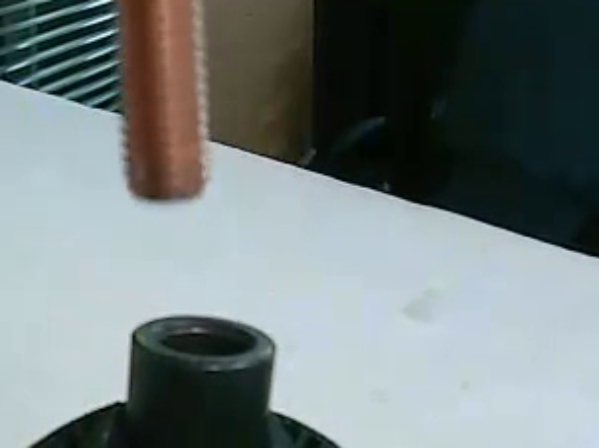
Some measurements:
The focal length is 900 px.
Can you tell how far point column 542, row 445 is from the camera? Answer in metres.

0.296 meters

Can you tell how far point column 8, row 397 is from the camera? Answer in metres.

0.294 meters

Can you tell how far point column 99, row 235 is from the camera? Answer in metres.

0.393 meters

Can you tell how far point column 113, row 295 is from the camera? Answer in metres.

0.353 meters

